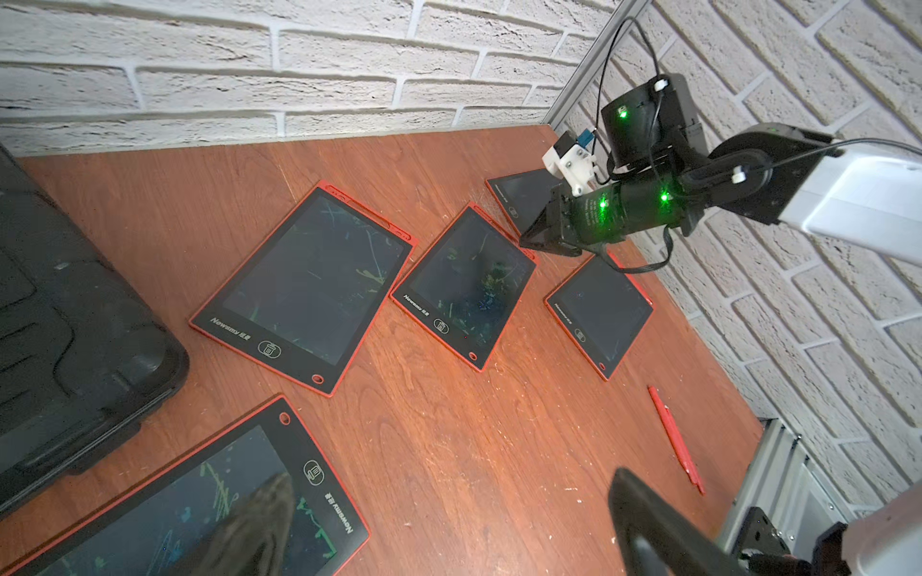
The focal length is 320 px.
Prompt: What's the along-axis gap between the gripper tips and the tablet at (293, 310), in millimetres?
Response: ~231 mm

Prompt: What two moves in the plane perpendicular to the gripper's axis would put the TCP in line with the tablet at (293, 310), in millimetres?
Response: 168 mm to the left, 76 mm down

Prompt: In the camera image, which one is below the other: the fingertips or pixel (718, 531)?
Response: pixel (718, 531)

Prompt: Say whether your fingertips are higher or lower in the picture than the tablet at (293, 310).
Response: lower

